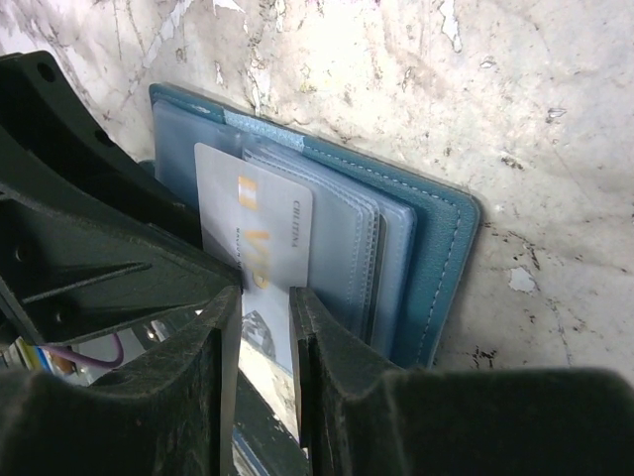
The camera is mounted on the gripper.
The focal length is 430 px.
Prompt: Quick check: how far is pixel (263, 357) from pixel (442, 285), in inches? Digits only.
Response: 4.6

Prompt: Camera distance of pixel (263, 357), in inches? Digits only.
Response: 8.4

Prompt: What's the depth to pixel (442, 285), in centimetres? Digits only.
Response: 12.6

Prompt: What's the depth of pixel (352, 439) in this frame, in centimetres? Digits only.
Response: 5.0

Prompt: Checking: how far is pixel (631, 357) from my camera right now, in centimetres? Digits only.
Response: 9.0

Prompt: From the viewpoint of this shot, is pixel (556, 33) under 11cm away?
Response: yep

